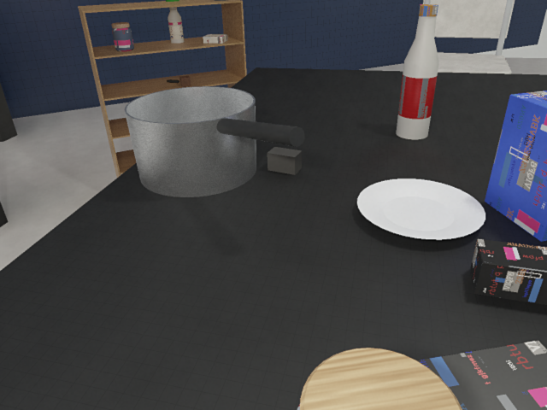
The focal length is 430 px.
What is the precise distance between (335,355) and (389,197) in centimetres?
42.7

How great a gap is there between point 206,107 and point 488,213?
1.604 feet

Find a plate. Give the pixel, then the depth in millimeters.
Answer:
(421, 208), 592 millimeters

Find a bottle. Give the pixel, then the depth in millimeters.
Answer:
(419,79), 772 millimeters

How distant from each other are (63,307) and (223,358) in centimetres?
18.5

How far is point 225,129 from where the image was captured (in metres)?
0.586

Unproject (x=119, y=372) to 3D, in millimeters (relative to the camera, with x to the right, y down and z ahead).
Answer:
(-132, 144, 372)

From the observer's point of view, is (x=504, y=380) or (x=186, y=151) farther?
(x=186, y=151)

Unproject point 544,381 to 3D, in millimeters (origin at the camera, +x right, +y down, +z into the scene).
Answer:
(191, 125, 307)

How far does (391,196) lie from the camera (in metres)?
0.619

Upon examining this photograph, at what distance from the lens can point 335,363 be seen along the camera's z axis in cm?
21.7

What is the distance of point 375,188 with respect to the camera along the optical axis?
627 millimetres

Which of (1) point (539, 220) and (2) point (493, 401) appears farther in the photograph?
(1) point (539, 220)

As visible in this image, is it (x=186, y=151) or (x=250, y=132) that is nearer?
(x=250, y=132)

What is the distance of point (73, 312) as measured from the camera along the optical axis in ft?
1.441

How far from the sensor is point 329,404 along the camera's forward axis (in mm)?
197

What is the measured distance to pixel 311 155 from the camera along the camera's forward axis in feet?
2.543

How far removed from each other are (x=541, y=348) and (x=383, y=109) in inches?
29.10

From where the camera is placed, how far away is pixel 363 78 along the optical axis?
125.9cm

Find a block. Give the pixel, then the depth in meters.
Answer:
(285,161), 0.701 meters

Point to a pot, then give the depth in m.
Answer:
(199, 144), 0.608 m
